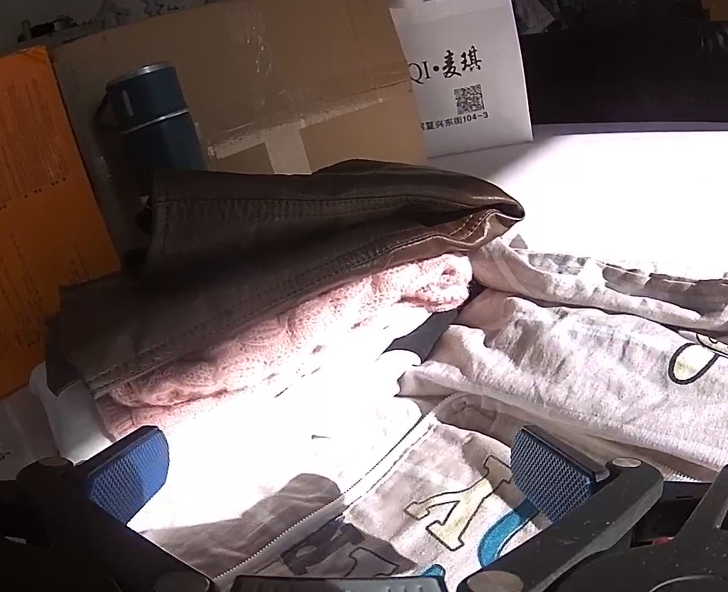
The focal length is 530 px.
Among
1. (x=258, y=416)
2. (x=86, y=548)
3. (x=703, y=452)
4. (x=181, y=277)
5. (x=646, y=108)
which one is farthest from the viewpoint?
(x=646, y=108)

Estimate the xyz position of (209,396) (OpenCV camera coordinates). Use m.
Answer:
(-0.075, 0.049, 0.248)

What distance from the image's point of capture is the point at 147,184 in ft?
1.386

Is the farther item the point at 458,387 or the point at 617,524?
the point at 458,387

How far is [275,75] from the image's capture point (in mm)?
545

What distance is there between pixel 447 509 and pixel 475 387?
0.204 feet

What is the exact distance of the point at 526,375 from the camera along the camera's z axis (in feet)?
0.733

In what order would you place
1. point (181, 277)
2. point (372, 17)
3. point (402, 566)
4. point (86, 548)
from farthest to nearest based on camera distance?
1. point (372, 17)
2. point (181, 277)
3. point (402, 566)
4. point (86, 548)

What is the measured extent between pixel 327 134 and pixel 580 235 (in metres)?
0.310

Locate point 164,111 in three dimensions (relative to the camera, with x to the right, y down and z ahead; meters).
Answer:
(-0.165, -0.154, 0.404)

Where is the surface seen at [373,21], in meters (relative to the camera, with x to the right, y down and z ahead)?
(0.015, -0.342, 0.606)

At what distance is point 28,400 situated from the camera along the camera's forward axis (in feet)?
1.170

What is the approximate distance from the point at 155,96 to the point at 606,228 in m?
0.411

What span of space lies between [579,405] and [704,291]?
0.278 feet

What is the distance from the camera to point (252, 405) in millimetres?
260

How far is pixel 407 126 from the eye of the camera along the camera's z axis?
66.7 cm

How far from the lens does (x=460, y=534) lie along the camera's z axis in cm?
18.2

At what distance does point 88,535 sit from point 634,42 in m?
1.839

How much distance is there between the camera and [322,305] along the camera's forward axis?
256 mm

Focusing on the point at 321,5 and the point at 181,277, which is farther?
the point at 321,5

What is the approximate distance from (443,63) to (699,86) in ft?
3.688

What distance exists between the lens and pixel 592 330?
22.2 cm

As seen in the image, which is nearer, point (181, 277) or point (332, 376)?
point (181, 277)
